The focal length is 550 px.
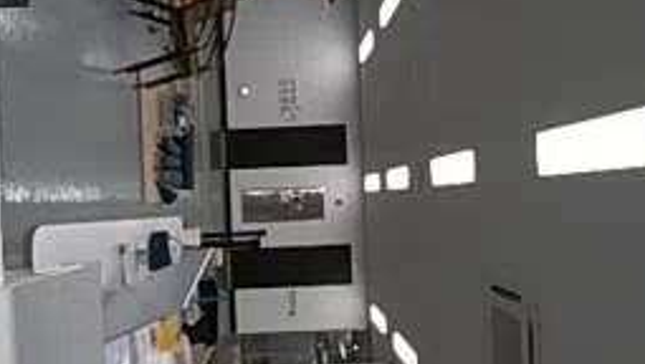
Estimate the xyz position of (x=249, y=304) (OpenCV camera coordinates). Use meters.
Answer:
(-1.130, 1.875, 8.243)

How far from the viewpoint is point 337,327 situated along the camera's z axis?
876.3cm

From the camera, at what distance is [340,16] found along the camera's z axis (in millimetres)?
8879

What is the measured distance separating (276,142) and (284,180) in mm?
600

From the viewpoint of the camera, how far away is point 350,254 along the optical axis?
29.018 ft

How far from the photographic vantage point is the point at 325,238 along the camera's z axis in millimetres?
8702

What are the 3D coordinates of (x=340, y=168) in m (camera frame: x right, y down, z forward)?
(0.262, -0.215, 8.757)

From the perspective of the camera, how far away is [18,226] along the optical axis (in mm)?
2201

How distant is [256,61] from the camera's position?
8470 millimetres

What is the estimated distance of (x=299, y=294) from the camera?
8.571 meters

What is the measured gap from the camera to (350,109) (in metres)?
8.936

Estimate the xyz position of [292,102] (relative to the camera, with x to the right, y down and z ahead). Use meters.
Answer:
(-0.491, -1.239, 8.583)

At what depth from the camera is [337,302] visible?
8.774 meters
